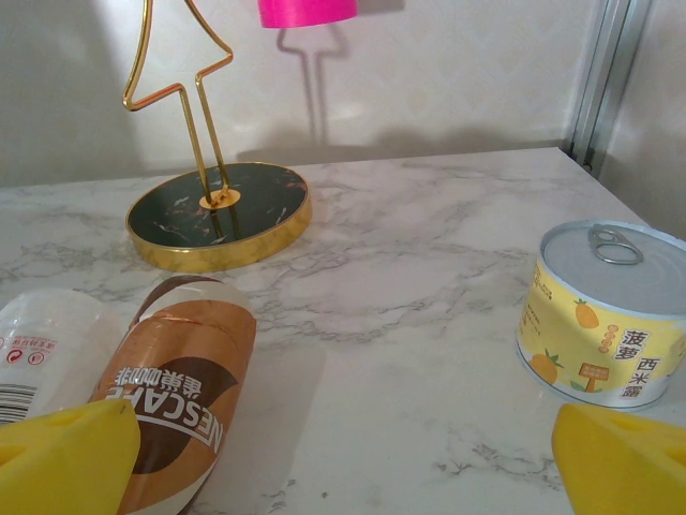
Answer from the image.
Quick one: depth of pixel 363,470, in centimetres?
18.6 cm

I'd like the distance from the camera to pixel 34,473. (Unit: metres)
0.065 m

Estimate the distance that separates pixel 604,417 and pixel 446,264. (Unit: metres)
0.226 m

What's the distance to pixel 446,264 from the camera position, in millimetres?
303 mm

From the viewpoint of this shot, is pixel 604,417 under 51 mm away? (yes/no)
no

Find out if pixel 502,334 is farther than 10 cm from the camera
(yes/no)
yes

